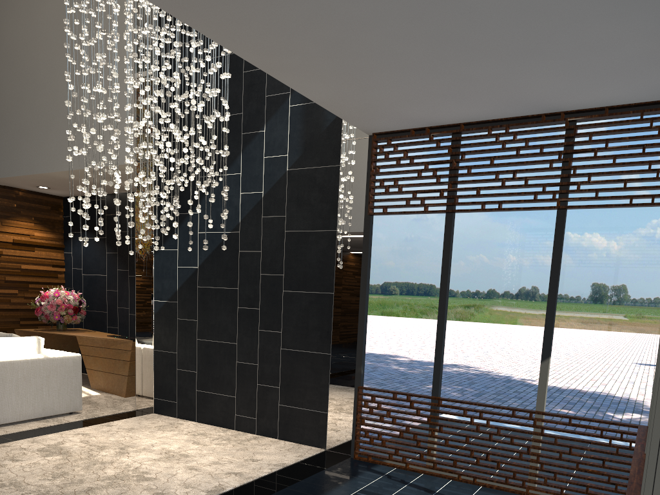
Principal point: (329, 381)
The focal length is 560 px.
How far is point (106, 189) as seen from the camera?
799 cm

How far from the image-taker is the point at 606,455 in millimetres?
4052

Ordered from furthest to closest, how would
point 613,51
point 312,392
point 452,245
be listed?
point 312,392
point 452,245
point 613,51

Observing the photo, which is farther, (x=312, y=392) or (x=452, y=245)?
(x=312, y=392)

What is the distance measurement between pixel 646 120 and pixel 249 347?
377 centimetres

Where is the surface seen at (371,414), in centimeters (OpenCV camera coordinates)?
(36, 30, 488)

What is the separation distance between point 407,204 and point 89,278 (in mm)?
6100

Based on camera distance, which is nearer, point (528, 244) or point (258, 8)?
point (258, 8)

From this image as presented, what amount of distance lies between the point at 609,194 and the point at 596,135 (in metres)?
0.41

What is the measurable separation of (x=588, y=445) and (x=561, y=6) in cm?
282

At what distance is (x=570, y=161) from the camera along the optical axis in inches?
152

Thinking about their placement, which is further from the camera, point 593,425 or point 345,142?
point 345,142

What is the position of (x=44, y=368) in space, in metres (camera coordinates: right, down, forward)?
(-2.98, -0.13, 5.81)

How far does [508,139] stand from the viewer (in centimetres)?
417

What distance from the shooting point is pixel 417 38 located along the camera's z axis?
2.90 m

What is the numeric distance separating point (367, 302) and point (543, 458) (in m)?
1.93

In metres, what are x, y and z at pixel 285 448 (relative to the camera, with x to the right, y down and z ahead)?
(-0.42, 0.64, 5.24)

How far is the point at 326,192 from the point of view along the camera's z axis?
500 cm

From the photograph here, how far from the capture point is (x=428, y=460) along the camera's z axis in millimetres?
4653

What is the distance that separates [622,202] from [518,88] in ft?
3.56

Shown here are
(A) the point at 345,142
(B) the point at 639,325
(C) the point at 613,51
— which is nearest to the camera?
(C) the point at 613,51

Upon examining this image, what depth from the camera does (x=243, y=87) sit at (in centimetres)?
533

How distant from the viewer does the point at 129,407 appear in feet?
21.9
